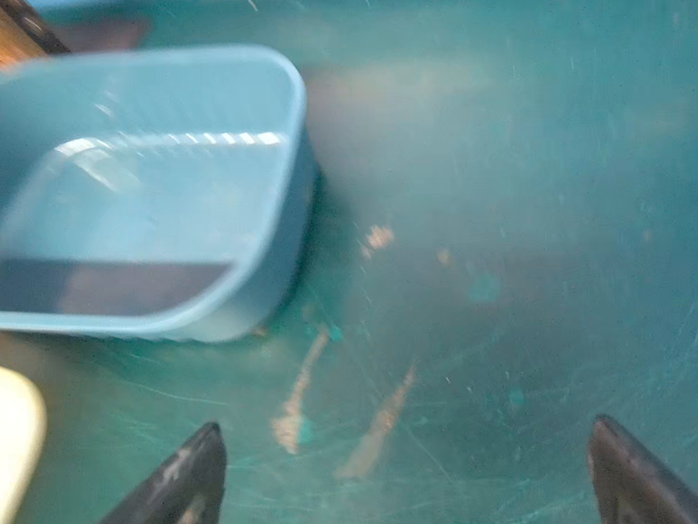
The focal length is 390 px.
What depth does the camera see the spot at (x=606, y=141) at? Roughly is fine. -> 0.23 metres
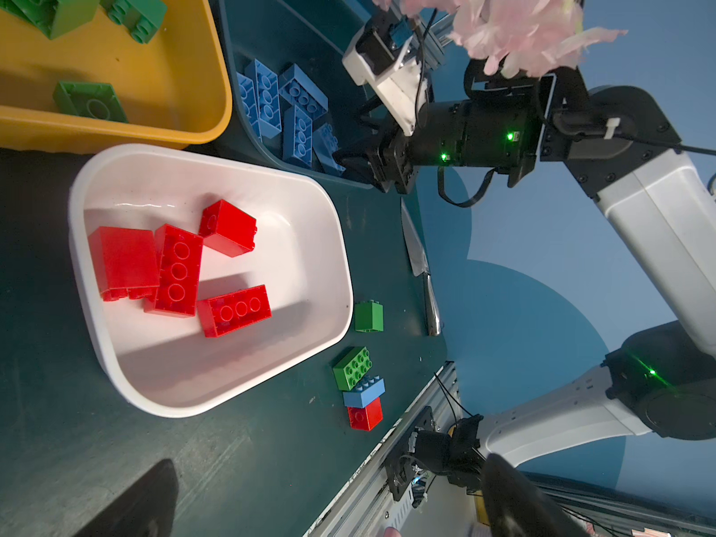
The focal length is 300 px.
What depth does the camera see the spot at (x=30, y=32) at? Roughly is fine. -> 0.19 metres
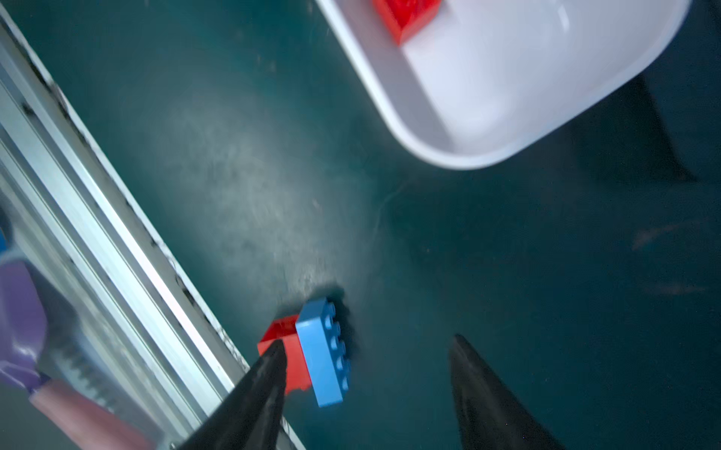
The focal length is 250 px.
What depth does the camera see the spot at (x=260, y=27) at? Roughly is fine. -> 0.19 metres
